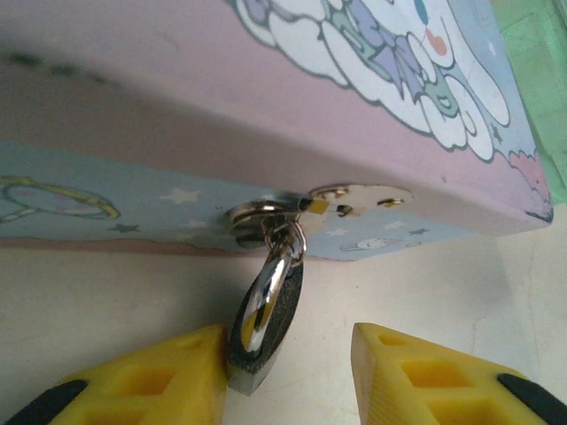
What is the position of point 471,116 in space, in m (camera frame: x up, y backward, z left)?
(0.023, -0.086, -0.047)

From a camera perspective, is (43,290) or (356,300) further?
(356,300)

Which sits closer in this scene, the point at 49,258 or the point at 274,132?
the point at 274,132

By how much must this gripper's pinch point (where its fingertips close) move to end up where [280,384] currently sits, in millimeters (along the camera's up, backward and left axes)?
(-22, -20, 3)

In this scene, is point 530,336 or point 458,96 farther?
point 530,336

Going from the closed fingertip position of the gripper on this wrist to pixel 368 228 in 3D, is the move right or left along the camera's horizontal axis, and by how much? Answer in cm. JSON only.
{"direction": "right", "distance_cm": 2.2}

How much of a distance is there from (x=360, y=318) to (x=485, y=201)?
0.084m

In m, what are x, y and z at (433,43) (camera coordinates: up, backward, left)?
(0.039, -0.082, -0.035)

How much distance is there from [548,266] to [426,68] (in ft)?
1.242

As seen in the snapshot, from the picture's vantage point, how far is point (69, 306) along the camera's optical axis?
0.083 meters

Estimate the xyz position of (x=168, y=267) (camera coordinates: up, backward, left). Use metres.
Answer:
(-0.017, -0.101, 0.033)

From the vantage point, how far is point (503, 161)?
9.2 centimetres

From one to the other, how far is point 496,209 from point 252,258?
0.244ft

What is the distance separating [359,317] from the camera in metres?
0.147

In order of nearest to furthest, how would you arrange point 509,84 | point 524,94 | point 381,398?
point 381,398 < point 509,84 < point 524,94

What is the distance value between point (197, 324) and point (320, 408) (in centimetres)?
5.6

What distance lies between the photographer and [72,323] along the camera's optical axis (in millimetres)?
82

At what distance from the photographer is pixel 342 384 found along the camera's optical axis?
5.14 inches

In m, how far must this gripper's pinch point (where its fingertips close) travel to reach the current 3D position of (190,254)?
0.039

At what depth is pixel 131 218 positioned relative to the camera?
0.072 metres

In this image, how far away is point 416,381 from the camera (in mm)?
72

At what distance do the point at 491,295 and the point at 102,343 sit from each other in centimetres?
24.7

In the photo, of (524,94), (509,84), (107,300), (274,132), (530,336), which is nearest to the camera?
(274,132)

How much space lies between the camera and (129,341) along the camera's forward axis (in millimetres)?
89

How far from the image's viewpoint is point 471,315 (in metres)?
0.214

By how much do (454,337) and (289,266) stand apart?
0.162 m

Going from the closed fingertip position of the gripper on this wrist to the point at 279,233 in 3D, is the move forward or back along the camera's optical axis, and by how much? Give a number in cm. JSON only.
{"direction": "back", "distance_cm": 2.0}
